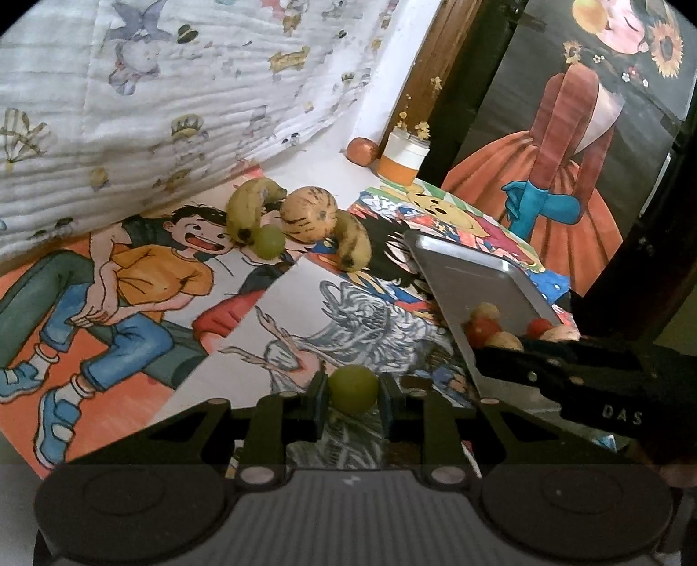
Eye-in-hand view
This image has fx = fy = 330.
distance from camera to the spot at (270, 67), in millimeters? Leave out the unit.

248

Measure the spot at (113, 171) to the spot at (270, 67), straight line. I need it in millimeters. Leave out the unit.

174

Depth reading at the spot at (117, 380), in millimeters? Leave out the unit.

125

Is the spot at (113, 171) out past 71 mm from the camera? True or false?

True.

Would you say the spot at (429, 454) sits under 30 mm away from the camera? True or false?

False.

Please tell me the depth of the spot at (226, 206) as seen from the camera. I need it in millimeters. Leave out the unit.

303

